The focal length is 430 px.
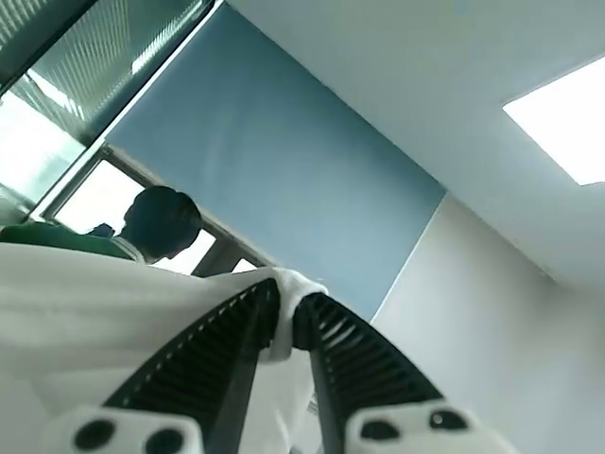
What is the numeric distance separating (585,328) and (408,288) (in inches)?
48.97

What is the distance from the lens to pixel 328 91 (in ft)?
9.361

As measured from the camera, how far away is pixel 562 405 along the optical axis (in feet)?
9.140

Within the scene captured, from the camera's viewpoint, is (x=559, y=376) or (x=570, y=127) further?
(x=559, y=376)

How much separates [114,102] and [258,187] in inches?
37.55

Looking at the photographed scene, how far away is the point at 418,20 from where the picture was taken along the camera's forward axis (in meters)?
2.090

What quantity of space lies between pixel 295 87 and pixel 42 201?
65.84 inches

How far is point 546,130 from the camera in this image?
196.7 centimetres

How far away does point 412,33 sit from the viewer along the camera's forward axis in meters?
2.161

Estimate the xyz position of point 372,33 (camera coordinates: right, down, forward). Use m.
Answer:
(0.326, -1.040, 2.295)

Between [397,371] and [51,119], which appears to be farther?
[51,119]

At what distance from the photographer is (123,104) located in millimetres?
2540

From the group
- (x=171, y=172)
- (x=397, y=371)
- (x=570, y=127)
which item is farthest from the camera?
(x=171, y=172)

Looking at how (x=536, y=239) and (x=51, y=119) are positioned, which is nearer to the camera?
(x=51, y=119)

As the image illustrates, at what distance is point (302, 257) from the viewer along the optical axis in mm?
2716

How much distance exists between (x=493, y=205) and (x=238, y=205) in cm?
166.8

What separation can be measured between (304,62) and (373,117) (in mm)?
571

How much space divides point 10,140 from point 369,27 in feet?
6.217

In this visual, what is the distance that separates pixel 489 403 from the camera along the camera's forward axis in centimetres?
303.4

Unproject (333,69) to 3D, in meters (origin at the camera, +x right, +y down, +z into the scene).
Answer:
(0.132, -0.989, 2.672)

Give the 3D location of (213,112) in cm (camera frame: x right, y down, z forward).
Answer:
(-61.4, -71.7, 265.0)

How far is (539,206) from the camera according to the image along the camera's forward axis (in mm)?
2603

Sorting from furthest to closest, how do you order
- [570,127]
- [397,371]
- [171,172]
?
[171,172] > [570,127] > [397,371]
